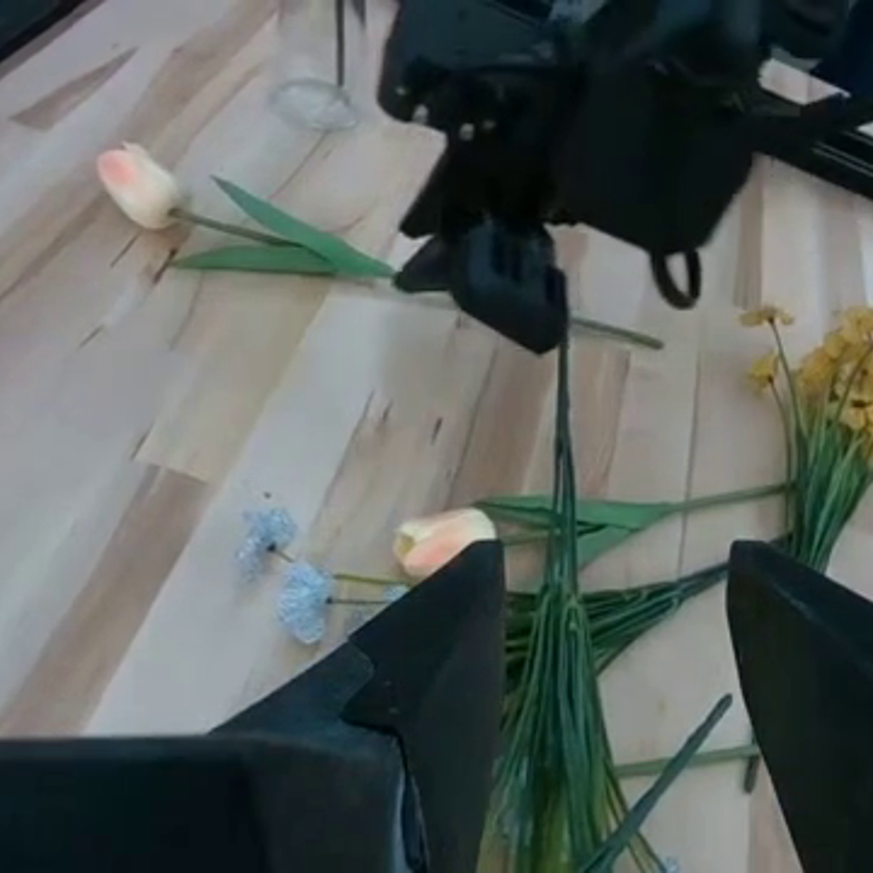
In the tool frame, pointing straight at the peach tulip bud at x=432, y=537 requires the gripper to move down.
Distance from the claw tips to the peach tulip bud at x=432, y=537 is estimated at 23.5 cm.
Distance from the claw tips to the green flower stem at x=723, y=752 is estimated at 28.1 cm.
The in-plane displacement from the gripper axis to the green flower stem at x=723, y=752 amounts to 6.9 cm to the right and 19.6 cm down.
